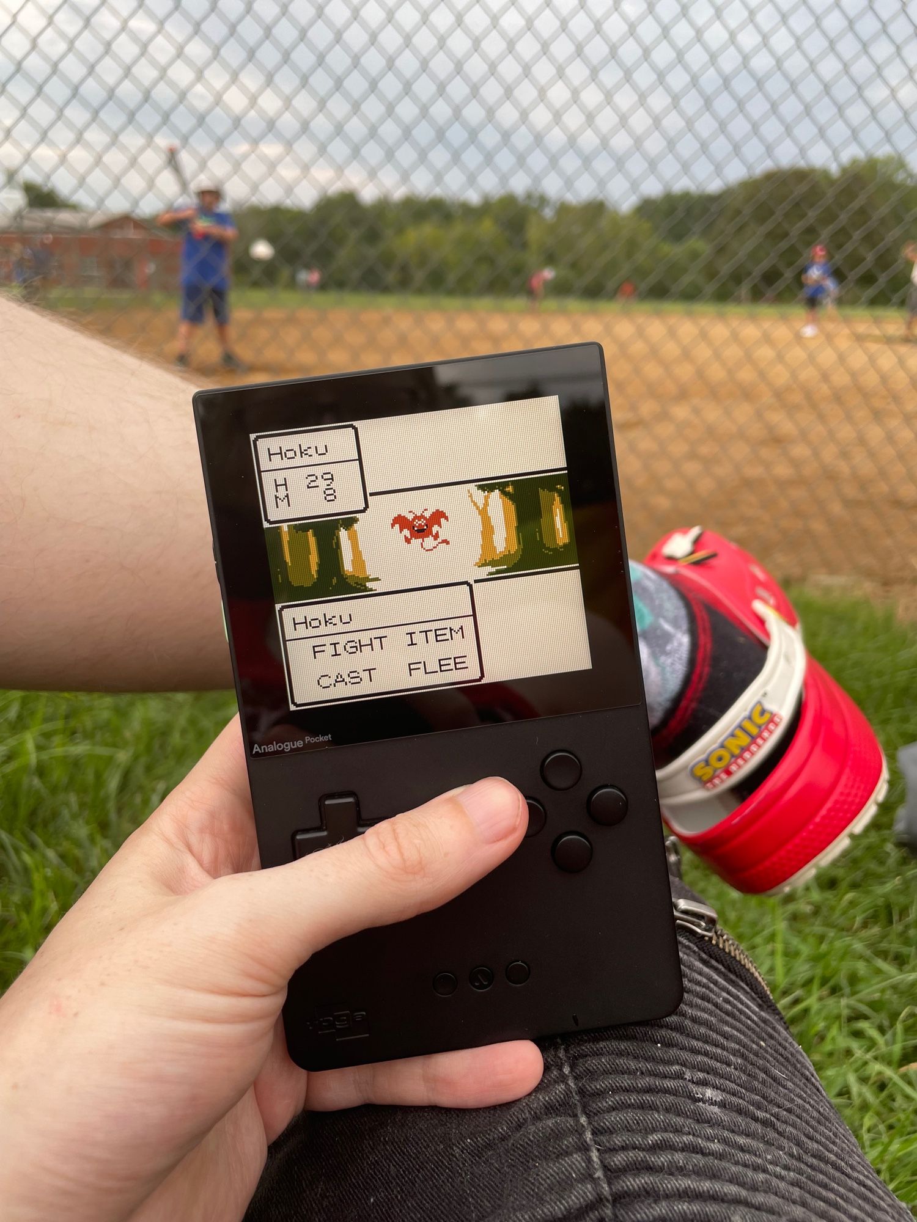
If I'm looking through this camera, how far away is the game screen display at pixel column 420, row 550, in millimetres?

Somewhere near 298 millimetres.

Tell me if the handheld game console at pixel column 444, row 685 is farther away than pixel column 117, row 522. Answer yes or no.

no

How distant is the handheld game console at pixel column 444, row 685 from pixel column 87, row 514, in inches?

Somewhere around 5.3 inches.

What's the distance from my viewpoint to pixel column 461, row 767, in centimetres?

Close to 29.6 centimetres.

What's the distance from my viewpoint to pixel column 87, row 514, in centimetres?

It's about 38.1 centimetres away.

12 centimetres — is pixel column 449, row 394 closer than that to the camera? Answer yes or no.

no

